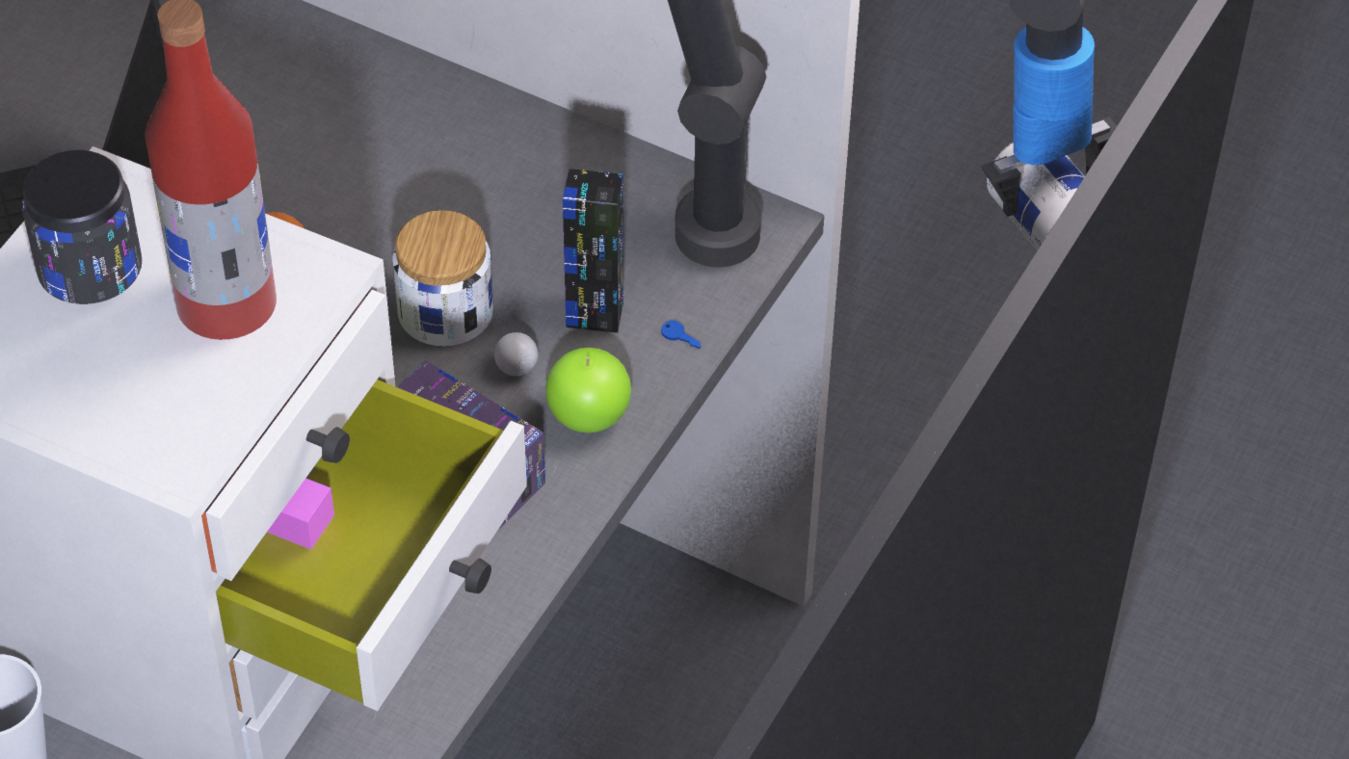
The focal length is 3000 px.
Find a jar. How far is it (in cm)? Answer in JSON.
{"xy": [442, 278], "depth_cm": 268.2}
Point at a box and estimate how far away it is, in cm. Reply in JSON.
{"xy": [594, 249], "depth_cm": 268.3}
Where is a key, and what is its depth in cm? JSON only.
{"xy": [677, 333], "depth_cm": 276.5}
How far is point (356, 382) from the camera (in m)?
2.31
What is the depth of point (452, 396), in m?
2.62
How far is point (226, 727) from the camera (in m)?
2.36
